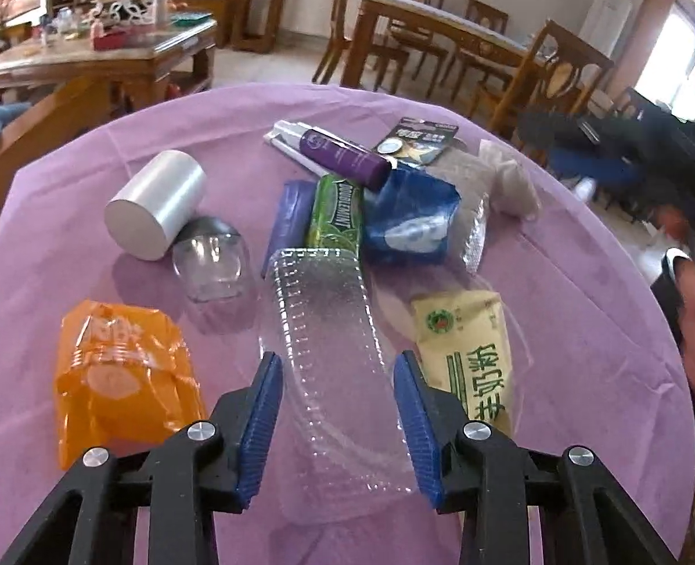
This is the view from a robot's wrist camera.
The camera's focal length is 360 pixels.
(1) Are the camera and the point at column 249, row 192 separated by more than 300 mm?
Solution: No
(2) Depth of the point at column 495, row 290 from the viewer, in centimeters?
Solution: Approximately 22.4 cm
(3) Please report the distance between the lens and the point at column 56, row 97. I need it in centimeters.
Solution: Approximately 55.8 cm
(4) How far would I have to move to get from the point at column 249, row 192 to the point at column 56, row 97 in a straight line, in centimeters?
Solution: Approximately 80.6 cm
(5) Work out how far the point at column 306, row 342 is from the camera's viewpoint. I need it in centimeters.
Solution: Approximately 12.1 cm
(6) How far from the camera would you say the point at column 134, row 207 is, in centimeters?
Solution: Approximately 15.1 cm
